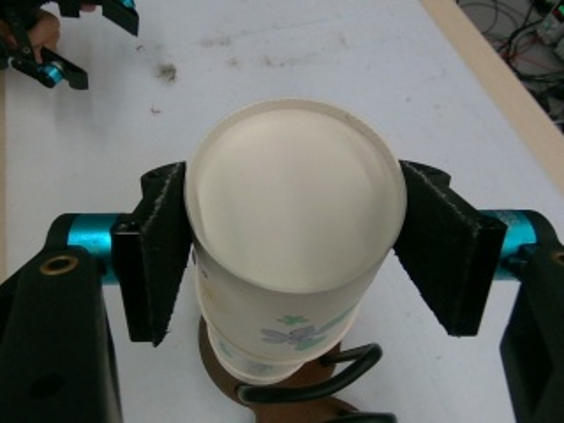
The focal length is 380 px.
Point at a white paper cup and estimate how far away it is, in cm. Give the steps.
Position in the image: (295, 189)
Edges: (194, 251), (400, 224)
Span in pixels = sqrt((400 - 194)**2 + (251 - 224)**2) = 208 px
Actual span ~ 5.1 cm
Distance = focal length * actual span / span in pixels = 380 * 5.1 / 208 = 9.3 cm
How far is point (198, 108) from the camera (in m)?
0.40
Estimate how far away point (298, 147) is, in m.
0.11
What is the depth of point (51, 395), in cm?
4.9
